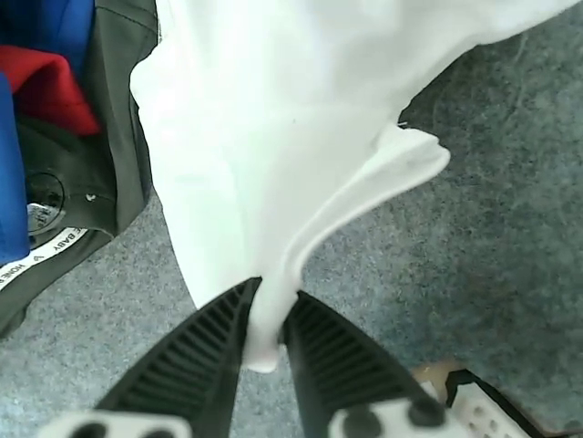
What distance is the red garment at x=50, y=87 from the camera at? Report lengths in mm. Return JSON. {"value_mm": 196}
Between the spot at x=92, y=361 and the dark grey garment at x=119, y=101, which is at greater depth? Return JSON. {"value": "spot at x=92, y=361"}
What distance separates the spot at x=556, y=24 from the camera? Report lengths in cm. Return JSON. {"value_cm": 19.2}
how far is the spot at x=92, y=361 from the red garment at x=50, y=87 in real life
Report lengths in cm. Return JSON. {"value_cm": 16.1}
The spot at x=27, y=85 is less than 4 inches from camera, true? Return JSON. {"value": false}
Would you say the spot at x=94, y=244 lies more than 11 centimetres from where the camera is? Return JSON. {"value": true}
